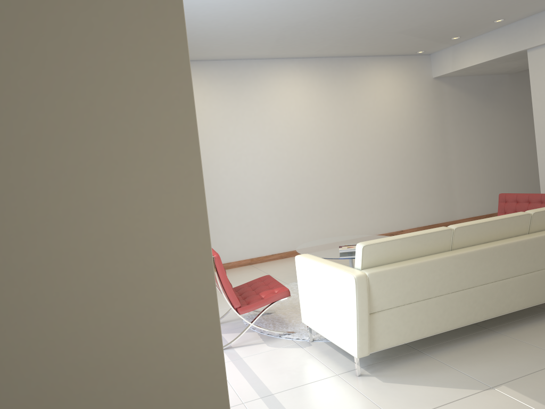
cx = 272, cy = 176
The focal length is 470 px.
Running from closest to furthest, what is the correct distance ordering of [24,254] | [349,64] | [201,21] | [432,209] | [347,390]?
1. [24,254]
2. [347,390]
3. [201,21]
4. [349,64]
5. [432,209]

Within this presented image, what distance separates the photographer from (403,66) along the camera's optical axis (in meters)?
8.42

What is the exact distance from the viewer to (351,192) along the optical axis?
8.00 m

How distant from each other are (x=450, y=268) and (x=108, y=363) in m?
2.84

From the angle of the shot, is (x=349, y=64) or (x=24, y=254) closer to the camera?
(x=24, y=254)

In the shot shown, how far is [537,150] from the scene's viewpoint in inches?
272

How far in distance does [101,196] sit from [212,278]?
33cm

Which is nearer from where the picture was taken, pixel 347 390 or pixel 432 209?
pixel 347 390

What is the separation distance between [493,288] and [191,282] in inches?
123

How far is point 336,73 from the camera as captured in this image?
793cm

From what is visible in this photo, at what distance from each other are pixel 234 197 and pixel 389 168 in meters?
2.87

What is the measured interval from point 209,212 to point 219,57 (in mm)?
2326

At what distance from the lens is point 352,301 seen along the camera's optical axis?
10.3ft

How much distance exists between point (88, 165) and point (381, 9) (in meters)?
5.20

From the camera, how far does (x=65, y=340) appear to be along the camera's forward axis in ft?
3.47

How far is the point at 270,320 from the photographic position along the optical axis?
15.0ft

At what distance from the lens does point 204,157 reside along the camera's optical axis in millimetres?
7096

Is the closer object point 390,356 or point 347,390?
point 347,390

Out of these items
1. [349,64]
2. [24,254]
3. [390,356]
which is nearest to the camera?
[24,254]

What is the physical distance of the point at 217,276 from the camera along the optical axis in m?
4.05

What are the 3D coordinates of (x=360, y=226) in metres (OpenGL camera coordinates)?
(1.51, -0.84, -8.06)

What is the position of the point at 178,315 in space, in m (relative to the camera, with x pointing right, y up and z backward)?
(-0.23, -0.34, -1.15)

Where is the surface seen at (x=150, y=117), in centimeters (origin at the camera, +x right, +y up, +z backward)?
(-29, 14, -113)
